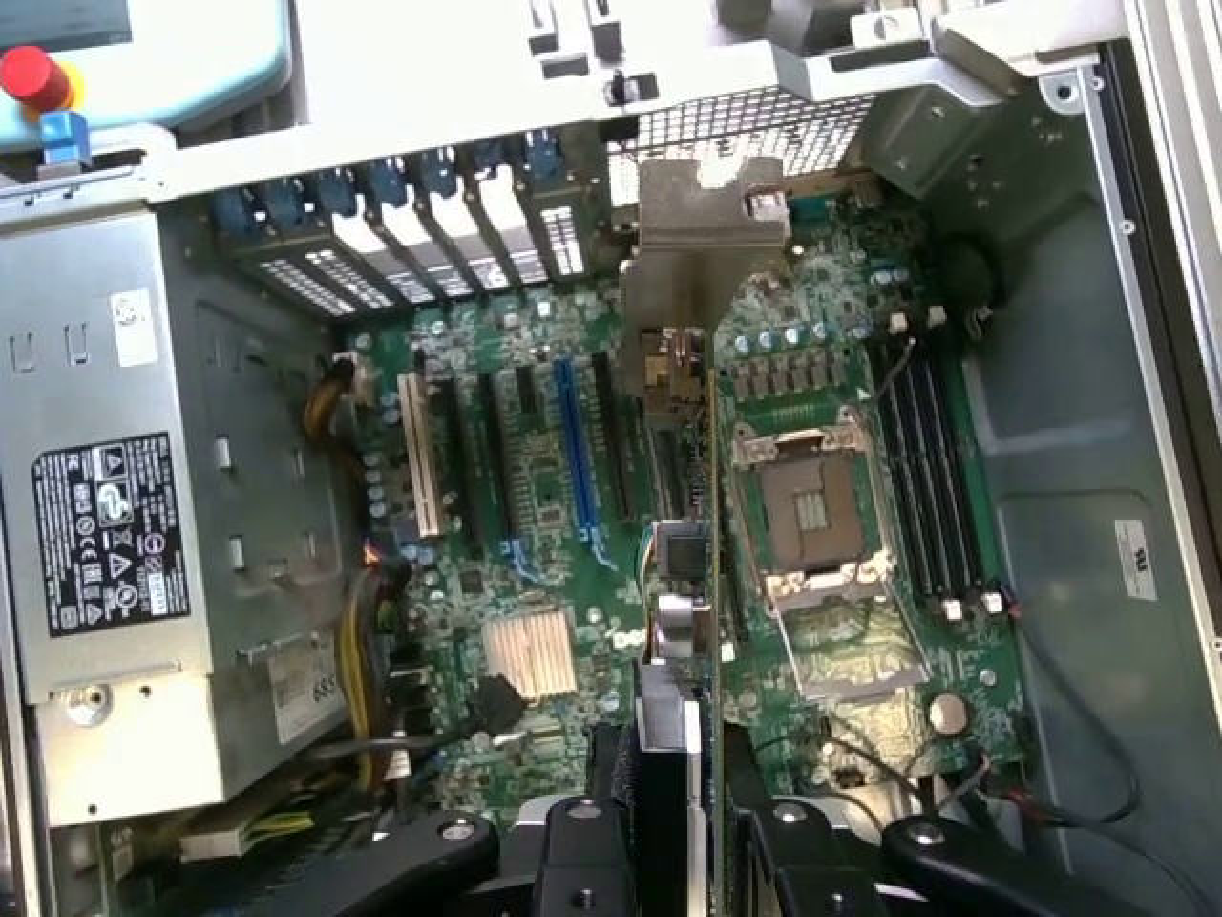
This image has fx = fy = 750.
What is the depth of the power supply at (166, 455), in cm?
26.1
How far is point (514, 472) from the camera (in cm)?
40.2
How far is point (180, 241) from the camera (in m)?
0.278
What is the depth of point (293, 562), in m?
0.327
